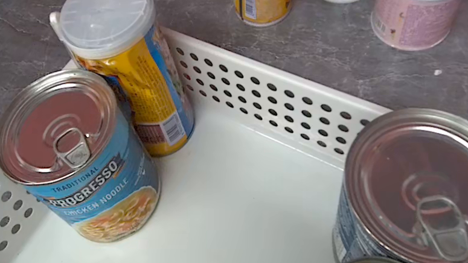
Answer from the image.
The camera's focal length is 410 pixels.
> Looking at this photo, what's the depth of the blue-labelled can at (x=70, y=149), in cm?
The camera is 26.5cm from the blue-labelled can at (x=70, y=149).
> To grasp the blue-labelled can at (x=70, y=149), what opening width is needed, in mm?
That'd be about 75mm.
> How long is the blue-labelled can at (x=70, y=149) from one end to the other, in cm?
Approximately 13.2cm.
